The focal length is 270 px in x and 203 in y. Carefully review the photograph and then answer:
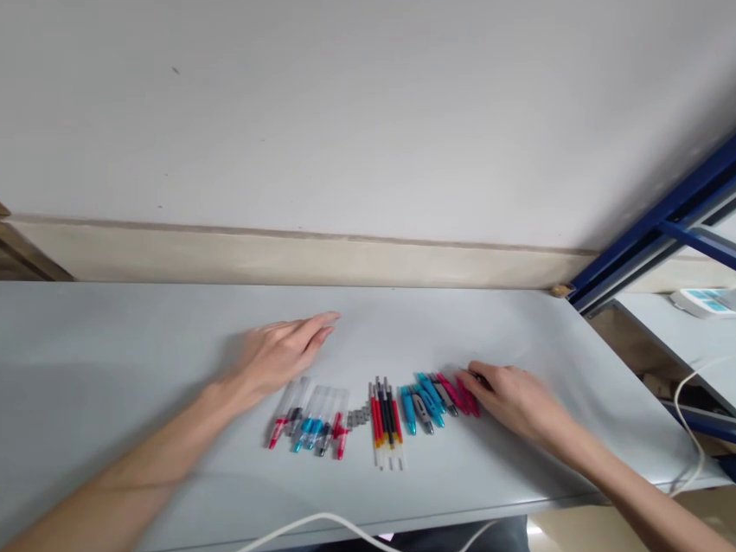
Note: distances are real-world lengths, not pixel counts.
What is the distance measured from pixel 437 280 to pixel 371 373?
0.248 meters

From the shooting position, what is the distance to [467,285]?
0.524m

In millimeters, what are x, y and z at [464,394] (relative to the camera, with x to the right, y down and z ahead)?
(125, 202, 341)

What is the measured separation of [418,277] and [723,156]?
1.489 ft

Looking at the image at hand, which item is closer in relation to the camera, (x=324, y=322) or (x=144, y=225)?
(x=324, y=322)

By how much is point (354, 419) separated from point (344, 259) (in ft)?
0.986

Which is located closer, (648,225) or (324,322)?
(324,322)

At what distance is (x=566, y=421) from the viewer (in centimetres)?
25.0

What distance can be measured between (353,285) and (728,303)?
0.782 metres

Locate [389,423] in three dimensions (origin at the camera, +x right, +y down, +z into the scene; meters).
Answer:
(0.027, 0.226, 0.315)

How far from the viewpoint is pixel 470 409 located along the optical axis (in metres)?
0.328

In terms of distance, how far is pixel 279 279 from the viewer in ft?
1.726

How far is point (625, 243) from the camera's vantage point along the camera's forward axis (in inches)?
16.28

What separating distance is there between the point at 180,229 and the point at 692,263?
1072mm

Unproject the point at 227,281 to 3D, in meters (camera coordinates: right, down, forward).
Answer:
(-0.255, 0.013, 0.541)

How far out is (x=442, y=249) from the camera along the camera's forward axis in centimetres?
45.3

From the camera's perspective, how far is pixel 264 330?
32.6cm

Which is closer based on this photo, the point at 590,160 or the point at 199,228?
the point at 590,160

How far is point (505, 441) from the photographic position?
0.976ft

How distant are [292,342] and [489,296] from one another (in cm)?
38.4

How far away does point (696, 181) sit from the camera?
0.324 m
